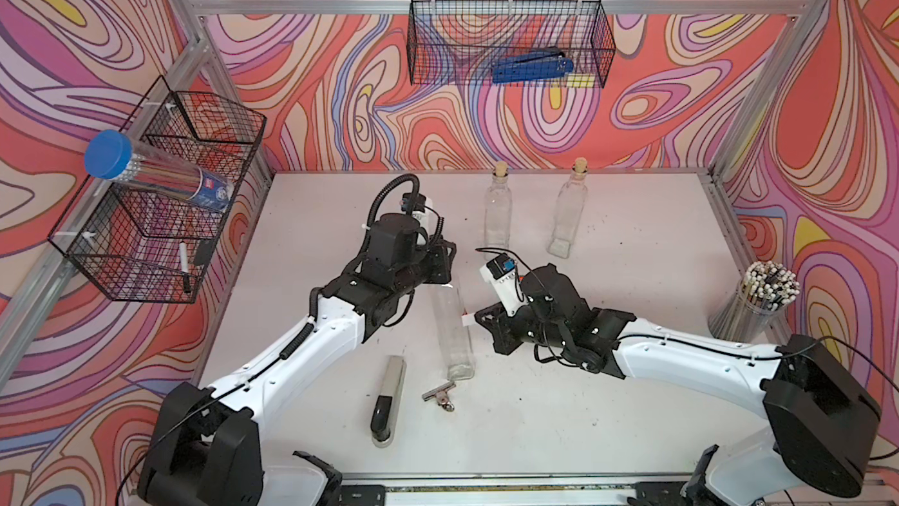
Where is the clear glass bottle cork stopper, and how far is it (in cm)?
(498, 189), 90.2 cm
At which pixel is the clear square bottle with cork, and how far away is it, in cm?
(571, 208), 93.9 cm
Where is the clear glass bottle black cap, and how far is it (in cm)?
(445, 307), 83.0 cm
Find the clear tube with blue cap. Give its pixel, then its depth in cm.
(111, 154), 63.3 cm
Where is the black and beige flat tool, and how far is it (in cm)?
(386, 407), 81.1 cm
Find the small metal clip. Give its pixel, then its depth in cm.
(440, 394), 85.8 cm
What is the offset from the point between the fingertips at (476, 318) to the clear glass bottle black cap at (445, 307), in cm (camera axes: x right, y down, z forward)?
-5.5, -1.8, 0.4
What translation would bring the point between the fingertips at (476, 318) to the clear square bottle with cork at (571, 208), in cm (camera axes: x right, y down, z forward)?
18.9, -19.5, 11.3
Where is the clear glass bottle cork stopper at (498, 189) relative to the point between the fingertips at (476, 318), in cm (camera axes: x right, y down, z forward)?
4.1, -23.0, 7.7
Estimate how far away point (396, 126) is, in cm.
116.4
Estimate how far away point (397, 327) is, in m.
0.71
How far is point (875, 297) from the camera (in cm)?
77.8
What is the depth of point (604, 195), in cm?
121.8
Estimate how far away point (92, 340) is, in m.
0.70
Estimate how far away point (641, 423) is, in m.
0.84
